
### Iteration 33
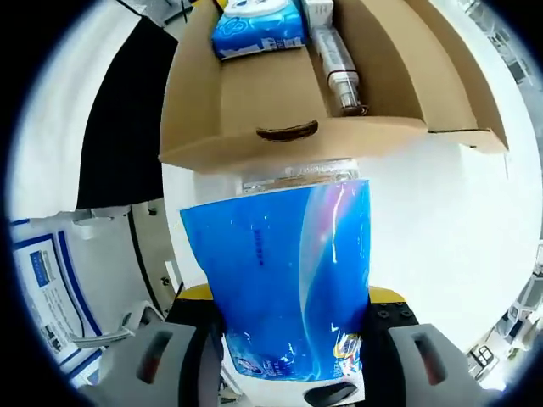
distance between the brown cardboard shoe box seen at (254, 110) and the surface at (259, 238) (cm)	14.8
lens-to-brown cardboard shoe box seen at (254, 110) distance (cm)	16.2

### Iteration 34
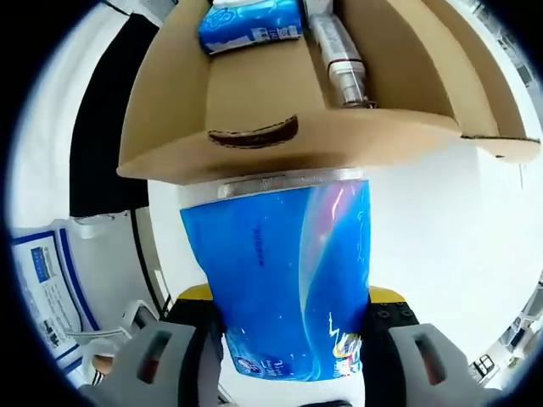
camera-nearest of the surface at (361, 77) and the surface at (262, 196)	surface at (262, 196)

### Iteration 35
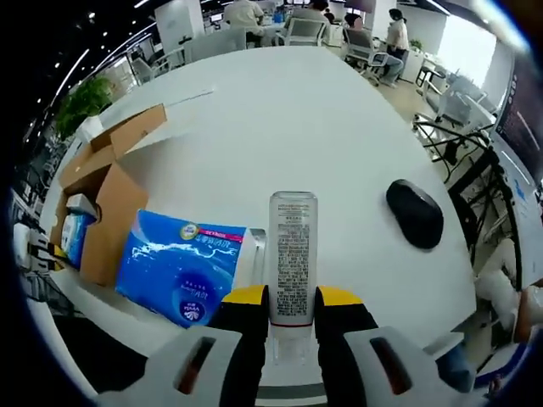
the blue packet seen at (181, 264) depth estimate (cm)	11.7
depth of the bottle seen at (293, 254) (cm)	9.9
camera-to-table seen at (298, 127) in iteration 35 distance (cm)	28.2
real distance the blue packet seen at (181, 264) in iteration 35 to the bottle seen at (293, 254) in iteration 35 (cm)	8.8
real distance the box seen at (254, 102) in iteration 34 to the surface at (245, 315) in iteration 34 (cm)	15.6
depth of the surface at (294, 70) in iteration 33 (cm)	15.2
